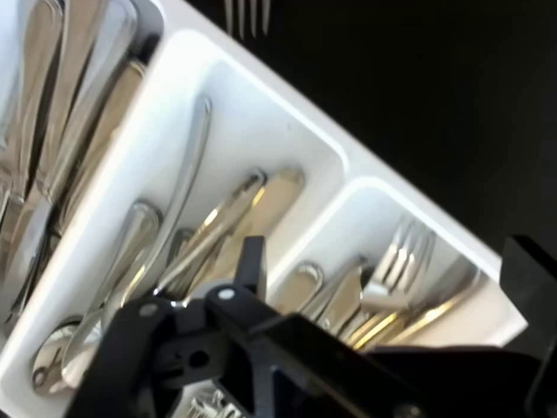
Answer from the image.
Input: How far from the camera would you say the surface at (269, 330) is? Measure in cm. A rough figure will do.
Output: The camera is 9 centimeters from the surface at (269, 330).
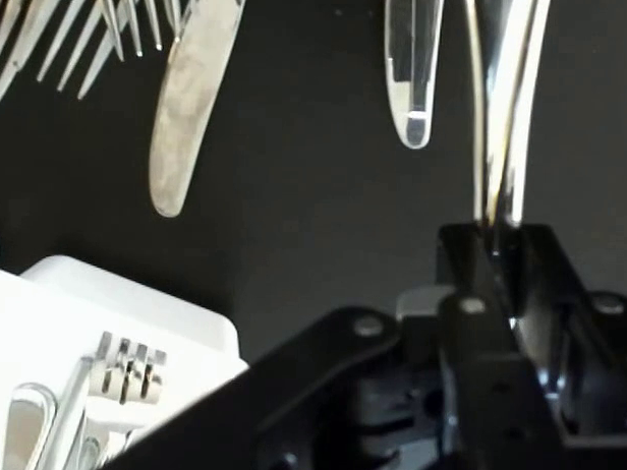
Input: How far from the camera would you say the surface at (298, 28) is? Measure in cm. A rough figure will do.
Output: The camera is 25 centimeters from the surface at (298, 28).
